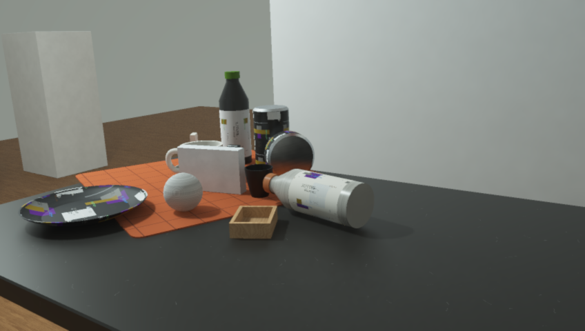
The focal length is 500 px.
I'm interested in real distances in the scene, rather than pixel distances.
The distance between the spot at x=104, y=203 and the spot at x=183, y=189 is 16cm.
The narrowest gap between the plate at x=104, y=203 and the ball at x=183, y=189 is 3cm.
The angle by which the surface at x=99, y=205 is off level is 0°.
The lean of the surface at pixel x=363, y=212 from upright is 0°.
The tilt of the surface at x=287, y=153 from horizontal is 90°.
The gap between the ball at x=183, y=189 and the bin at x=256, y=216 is 7cm.
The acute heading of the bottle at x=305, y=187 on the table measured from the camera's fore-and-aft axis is 45°.
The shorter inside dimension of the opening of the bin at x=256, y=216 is 4cm.
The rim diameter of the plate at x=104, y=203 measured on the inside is 17cm.
